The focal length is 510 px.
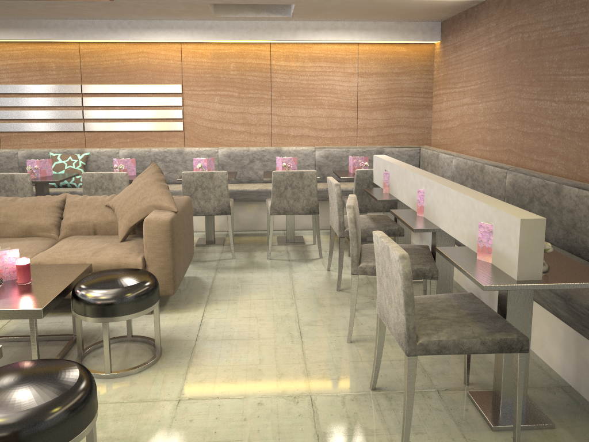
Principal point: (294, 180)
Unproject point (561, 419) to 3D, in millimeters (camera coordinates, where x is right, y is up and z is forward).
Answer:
(1103, -988, 2103)

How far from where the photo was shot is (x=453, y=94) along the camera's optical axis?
5104 millimetres

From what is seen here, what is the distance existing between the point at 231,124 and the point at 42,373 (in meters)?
4.21

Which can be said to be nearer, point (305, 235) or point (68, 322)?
point (68, 322)

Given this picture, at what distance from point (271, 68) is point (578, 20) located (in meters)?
3.21

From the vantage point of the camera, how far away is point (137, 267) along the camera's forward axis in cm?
309

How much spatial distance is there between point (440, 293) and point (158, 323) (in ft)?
5.18

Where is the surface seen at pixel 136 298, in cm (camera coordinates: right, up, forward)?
(-76, -56, 244)

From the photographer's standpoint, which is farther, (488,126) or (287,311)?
(488,126)

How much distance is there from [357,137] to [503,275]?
154 inches

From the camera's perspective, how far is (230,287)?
3666mm

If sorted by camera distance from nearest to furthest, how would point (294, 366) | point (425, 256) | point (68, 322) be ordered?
1. point (294, 366)
2. point (425, 256)
3. point (68, 322)

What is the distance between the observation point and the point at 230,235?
4336 millimetres

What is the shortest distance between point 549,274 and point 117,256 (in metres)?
2.37

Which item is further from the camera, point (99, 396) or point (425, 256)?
point (425, 256)

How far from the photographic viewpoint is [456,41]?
4996 mm

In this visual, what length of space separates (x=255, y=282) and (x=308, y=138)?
234cm

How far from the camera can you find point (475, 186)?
4.17 metres

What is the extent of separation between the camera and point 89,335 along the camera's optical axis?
2.90 m

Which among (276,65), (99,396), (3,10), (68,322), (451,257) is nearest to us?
(451,257)

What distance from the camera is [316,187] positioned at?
4273 millimetres

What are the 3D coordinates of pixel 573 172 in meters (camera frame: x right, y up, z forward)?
(1.72, 0.05, 3.14)

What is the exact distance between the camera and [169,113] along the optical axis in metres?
5.57
